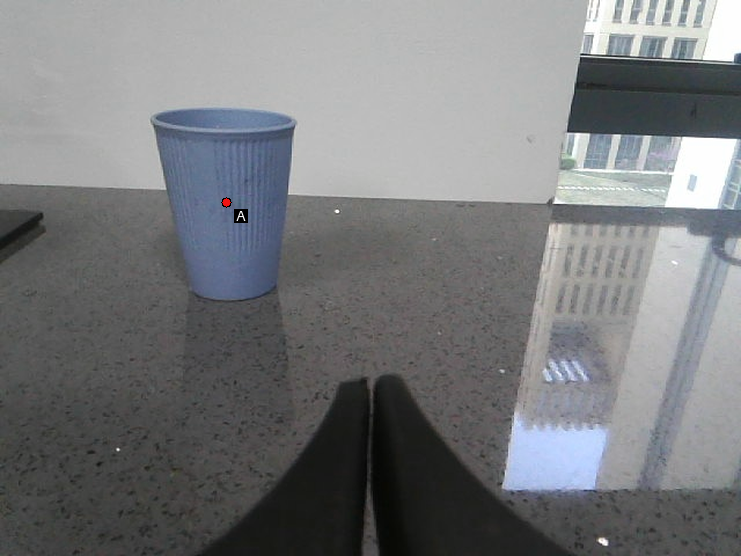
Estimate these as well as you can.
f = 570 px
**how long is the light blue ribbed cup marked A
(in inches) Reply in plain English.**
The real-world length of the light blue ribbed cup marked A comes to approximately 4.9 inches.

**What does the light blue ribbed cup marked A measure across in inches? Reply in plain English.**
The light blue ribbed cup marked A has a width of 2.6 inches.

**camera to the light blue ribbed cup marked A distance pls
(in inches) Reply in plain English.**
Measured from the camera, the light blue ribbed cup marked A is 12.4 inches away.

